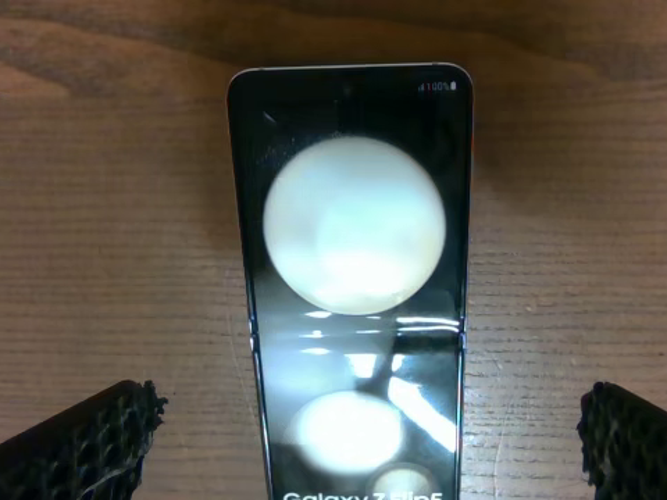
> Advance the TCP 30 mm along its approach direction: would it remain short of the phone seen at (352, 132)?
Yes
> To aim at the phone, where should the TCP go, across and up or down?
Left by 4 mm, then up by 46 mm
